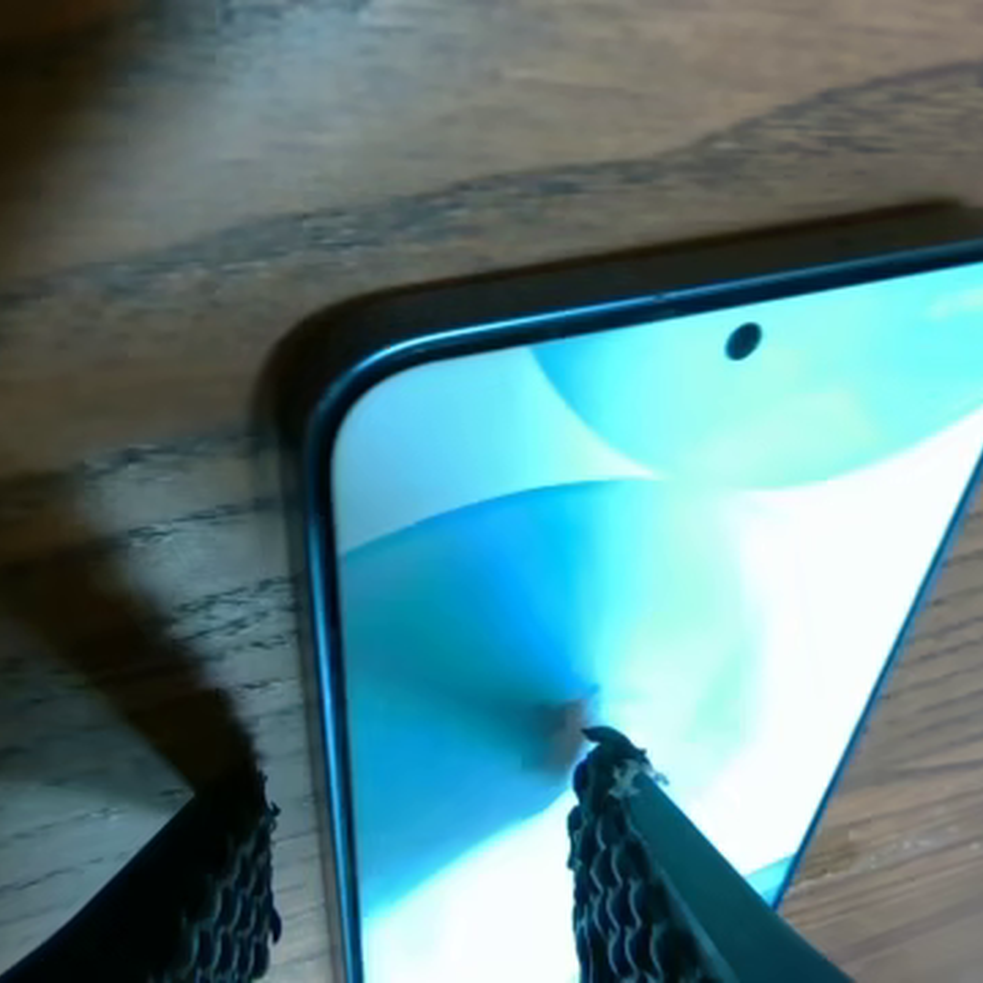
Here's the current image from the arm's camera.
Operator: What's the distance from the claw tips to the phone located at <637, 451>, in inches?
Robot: 1.8 in
